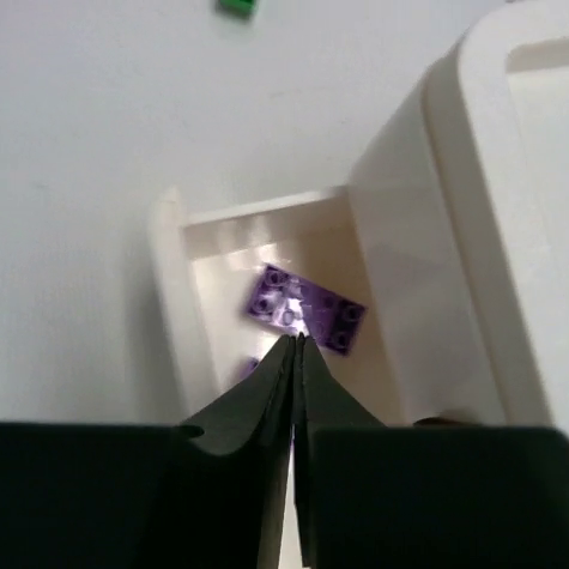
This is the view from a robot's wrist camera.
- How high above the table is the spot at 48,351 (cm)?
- Roughly 0.0 cm
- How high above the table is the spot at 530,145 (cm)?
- Roughly 23.9 cm
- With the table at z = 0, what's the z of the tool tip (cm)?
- Roughly 21.1 cm
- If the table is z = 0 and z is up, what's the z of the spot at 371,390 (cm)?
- Roughly 9.3 cm
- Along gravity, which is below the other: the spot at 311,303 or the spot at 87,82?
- The spot at 87,82
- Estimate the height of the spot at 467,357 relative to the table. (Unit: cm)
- Roughly 21.4 cm
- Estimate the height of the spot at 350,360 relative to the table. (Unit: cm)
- Roughly 9.3 cm
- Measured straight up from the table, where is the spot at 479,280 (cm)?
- Roughly 23.1 cm
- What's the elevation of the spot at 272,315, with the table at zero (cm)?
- Roughly 9.1 cm
